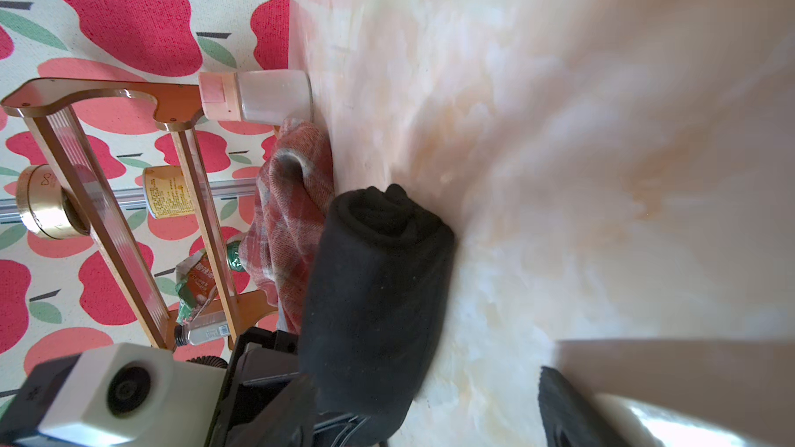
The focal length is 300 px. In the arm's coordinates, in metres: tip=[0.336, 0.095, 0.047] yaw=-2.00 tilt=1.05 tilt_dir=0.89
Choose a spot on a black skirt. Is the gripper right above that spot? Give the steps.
Black skirt: at (379, 294)
Spot straight below the gripper: (511, 349)
Error right in the picture ≈ -0.037 m
Error up in the picture ≈ 0.015 m
Picture right, in the arm's axes = (cos(yaw), sin(yaw)) = (cos(-2.00), sin(-2.00)) = (-0.416, -0.909)
Picture up, in the arm's axes = (-sin(yaw), cos(yaw)) = (0.909, -0.416)
Move = error right × picture right + error up × picture up = -0.037 × (-0.416, -0.909) + 0.015 × (0.909, -0.416) = (0.029, 0.027) m
New position = tip + move = (0.336, 0.095) + (0.029, 0.027) = (0.365, 0.122) m
Distance to move = √(0.029² + 0.027²) = 0.040 m
Lined up (within 0.02 m)? 0.040 ≥ 0.02, so no
